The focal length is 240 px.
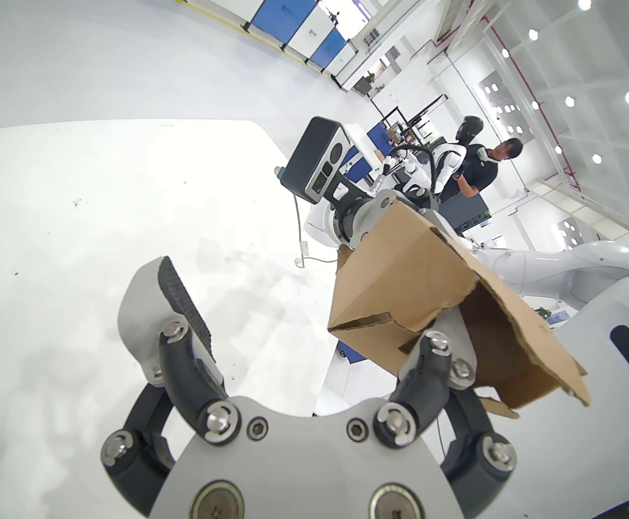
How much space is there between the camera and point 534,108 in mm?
5319

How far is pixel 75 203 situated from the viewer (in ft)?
0.934

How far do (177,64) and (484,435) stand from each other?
2729mm

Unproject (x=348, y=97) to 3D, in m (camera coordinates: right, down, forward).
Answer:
(1.105, -4.459, 6.067)

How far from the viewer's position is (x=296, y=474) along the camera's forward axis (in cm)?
5.2

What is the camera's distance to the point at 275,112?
9.198 ft

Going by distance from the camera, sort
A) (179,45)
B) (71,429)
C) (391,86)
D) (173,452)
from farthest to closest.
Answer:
(391,86) → (179,45) → (173,452) → (71,429)

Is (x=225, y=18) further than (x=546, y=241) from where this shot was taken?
No

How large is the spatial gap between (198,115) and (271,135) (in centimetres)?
88.6

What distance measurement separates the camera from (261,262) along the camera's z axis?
47.4cm

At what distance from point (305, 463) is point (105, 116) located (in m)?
1.772

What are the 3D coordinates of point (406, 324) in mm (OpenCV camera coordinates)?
(43, 25, 100)

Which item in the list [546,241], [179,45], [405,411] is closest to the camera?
[405,411]

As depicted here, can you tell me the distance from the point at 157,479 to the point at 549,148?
28.703 feet

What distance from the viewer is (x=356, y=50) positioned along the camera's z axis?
18.361 ft

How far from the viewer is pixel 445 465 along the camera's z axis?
0.066 metres

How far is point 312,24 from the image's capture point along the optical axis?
4.232 meters

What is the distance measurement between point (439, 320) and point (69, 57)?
2111mm

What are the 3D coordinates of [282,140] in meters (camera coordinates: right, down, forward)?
(-0.266, -1.387, 2.575)

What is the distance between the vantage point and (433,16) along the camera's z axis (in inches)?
207.03

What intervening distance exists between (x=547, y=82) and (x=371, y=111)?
4008mm

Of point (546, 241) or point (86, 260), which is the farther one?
point (546, 241)
